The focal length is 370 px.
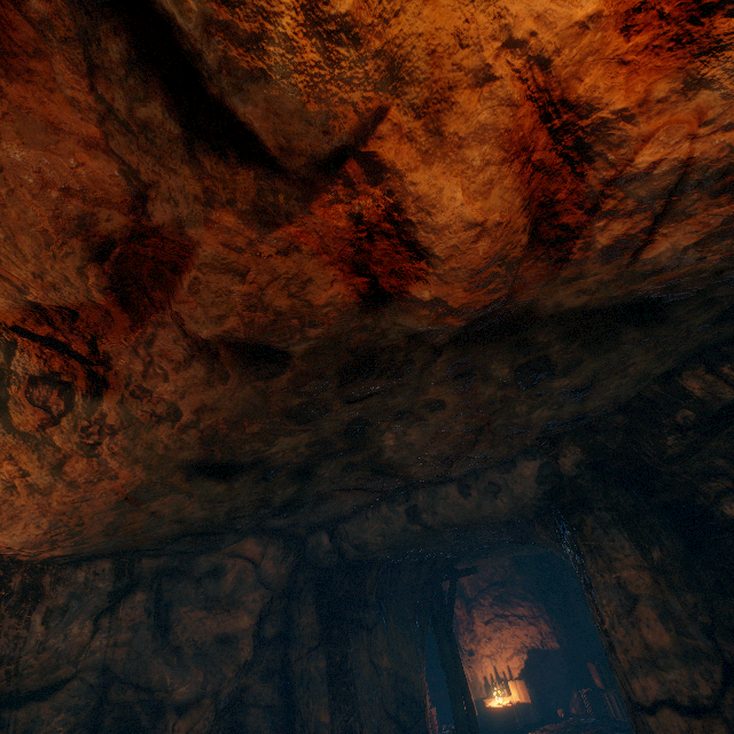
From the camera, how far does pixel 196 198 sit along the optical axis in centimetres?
188

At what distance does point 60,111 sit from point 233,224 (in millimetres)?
849

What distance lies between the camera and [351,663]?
774 cm

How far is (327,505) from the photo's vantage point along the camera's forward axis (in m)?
7.22

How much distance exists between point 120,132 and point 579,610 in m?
17.2

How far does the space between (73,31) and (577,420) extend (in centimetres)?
654

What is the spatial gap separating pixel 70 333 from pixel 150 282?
3.23 ft

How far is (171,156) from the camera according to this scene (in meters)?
1.76

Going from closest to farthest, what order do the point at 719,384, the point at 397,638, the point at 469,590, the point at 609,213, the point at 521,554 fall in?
the point at 609,213
the point at 719,384
the point at 397,638
the point at 521,554
the point at 469,590

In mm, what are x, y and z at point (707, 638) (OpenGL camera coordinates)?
(4412, -3519, -4762)

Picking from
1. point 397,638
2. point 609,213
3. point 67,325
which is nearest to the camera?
point 609,213

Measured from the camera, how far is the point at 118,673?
604cm

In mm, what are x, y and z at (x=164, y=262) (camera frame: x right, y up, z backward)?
(-1246, 646, -2260)

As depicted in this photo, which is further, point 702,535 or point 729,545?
point 702,535

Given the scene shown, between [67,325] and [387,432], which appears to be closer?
[67,325]

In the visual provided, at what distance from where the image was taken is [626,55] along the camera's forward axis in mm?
1764

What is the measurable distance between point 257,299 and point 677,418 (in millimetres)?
5775

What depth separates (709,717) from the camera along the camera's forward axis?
4.33 metres

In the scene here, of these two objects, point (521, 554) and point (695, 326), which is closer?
point (695, 326)

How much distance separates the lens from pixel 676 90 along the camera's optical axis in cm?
186

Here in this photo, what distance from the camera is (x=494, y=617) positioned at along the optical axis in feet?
46.3

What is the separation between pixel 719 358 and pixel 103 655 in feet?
32.8

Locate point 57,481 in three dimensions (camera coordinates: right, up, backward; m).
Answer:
(-2.96, -1.09, -3.51)
